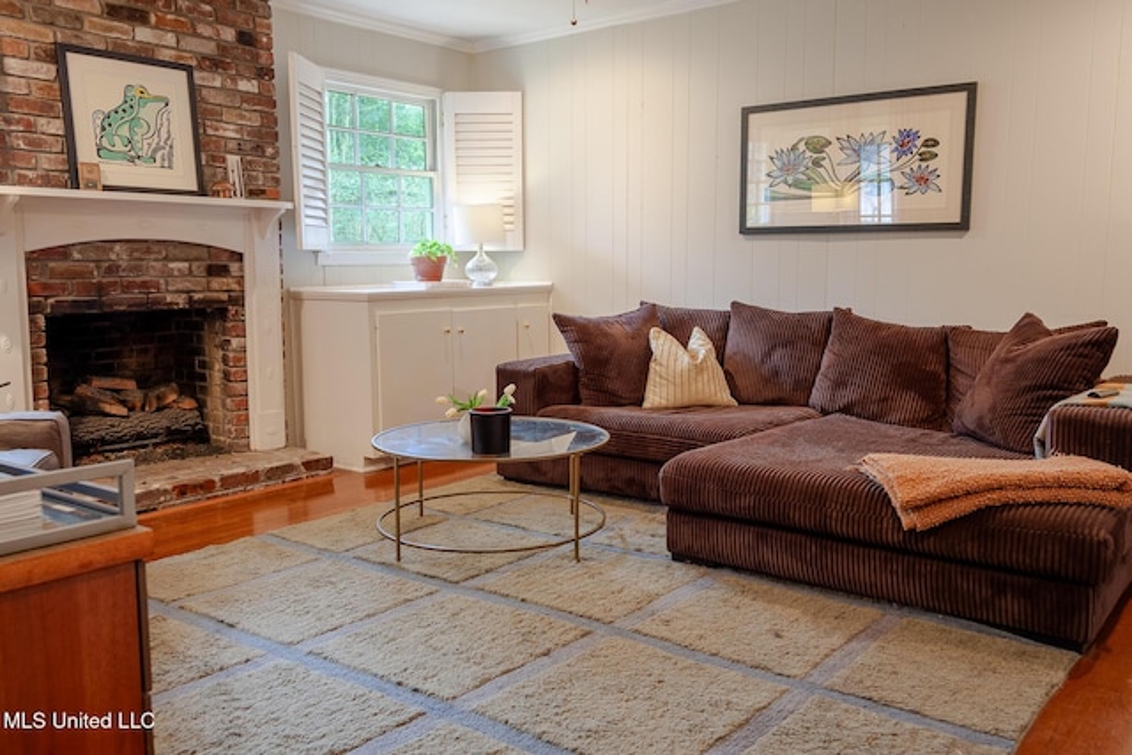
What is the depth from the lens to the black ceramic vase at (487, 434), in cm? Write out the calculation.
Edges: (490, 407), (490, 456)
Real size across the view ~ 16.2 cm
Size in pixels = 456 - 407 = 49 px
Focal length ~ 970 px
Depth = focal length * real size / size in pixels = 970 * 16.2 / 49 = 320.7 cm
